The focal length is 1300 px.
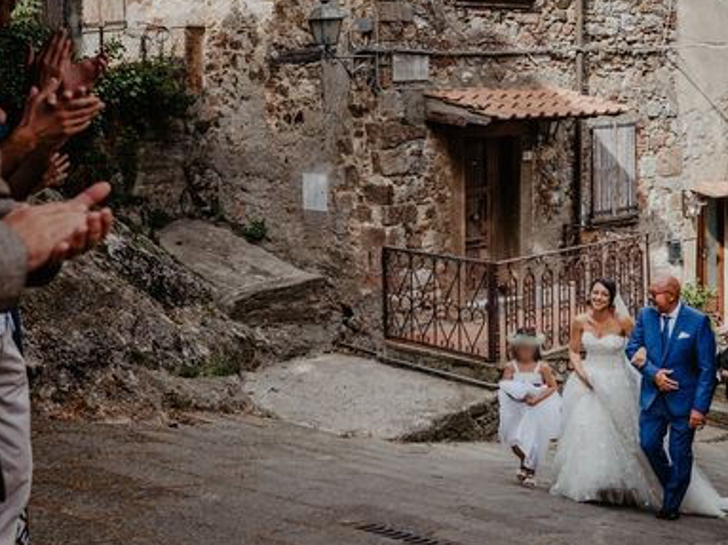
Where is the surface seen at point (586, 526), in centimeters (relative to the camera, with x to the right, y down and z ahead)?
(126, 144, 748)

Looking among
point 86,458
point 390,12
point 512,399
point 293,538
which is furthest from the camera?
point 390,12

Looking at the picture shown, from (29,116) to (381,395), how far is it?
33.0 ft

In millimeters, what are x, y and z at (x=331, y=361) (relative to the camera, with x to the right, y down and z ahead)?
(-345, 949, 13864)

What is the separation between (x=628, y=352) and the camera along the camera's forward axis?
8.77 m

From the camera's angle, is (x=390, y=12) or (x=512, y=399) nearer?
(x=512, y=399)

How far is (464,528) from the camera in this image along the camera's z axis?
6.56 m

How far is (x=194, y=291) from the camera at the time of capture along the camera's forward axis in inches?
484

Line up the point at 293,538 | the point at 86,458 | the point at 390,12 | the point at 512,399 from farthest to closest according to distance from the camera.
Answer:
the point at 390,12, the point at 512,399, the point at 86,458, the point at 293,538

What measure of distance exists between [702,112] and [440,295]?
625cm

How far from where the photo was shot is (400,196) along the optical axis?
47.0 ft

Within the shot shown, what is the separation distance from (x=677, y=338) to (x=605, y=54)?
9394 millimetres

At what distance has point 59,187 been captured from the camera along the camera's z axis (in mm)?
13427

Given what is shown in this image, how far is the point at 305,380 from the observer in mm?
12862

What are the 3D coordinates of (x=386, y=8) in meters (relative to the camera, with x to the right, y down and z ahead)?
(0.25, -2.89, 14.21)

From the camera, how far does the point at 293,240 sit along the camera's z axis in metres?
15.2

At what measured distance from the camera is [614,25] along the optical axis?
17.1 meters

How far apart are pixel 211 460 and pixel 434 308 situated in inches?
262

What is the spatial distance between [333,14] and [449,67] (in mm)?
1691

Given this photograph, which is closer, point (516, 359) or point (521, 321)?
point (516, 359)

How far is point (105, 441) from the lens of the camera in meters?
7.90

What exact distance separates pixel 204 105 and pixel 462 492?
8719 millimetres

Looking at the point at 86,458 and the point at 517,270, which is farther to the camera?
the point at 517,270
